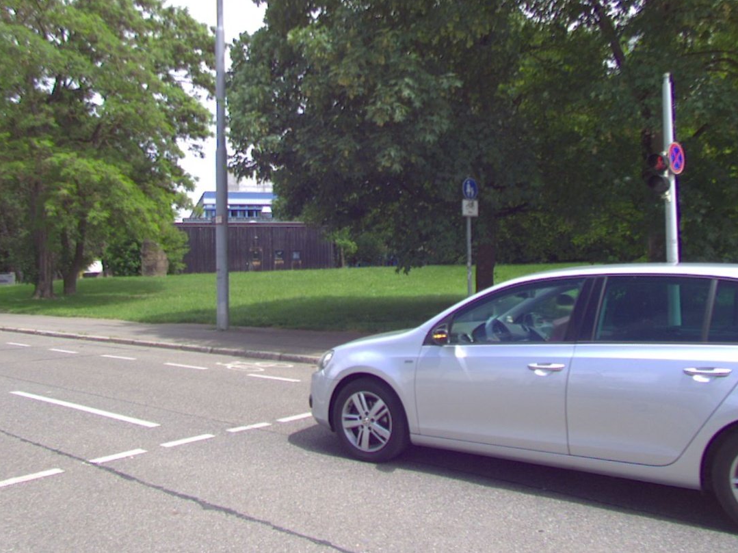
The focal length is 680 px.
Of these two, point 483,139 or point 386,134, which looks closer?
point 386,134

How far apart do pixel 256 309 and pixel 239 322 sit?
313cm

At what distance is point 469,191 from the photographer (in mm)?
13535

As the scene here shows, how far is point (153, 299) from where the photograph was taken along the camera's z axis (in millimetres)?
27744

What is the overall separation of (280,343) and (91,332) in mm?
5801

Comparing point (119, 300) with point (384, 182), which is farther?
point (119, 300)

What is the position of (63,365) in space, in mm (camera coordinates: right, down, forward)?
(-4856, 1383, 10504)

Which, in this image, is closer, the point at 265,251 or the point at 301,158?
the point at 301,158

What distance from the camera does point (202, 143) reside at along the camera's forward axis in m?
31.5

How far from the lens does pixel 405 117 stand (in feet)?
37.3

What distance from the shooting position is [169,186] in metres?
33.3

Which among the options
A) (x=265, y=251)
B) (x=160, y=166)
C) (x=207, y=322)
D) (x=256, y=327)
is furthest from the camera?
(x=265, y=251)

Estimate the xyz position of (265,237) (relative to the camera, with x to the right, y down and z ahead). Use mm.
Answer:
(-8752, -3187, 56809)

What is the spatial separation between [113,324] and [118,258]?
99.8 feet

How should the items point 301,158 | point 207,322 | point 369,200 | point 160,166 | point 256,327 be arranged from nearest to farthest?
point 301,158
point 369,200
point 256,327
point 207,322
point 160,166

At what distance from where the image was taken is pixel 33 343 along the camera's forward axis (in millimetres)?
14263

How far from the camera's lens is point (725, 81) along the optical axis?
10481 mm

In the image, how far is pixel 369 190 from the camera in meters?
15.2

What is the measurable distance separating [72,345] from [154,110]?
13468mm

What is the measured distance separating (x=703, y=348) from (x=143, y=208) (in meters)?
24.3

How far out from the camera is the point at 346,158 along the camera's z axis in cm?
1174

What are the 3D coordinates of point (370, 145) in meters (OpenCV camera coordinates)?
(0.01, -2.21, 11.81)

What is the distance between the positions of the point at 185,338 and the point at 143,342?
2.78 feet
